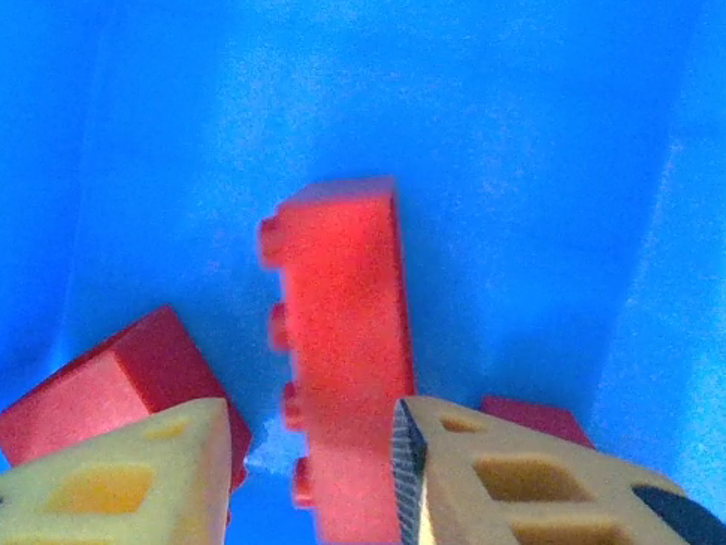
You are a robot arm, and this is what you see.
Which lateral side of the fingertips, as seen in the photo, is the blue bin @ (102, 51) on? Left
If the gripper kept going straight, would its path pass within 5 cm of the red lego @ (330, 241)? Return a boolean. True
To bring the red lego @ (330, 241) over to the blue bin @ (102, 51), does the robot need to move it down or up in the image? Up
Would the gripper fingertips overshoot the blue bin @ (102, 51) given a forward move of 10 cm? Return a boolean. True
